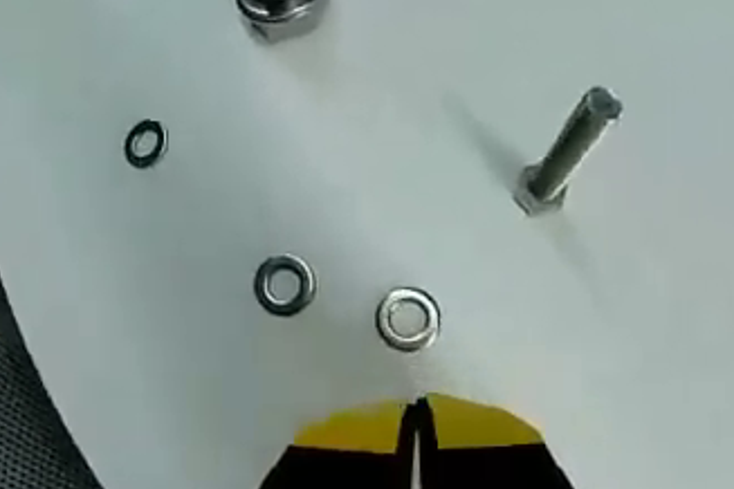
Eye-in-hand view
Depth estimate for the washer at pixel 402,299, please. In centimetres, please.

14 centimetres

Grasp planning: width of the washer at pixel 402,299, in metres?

0.02 metres

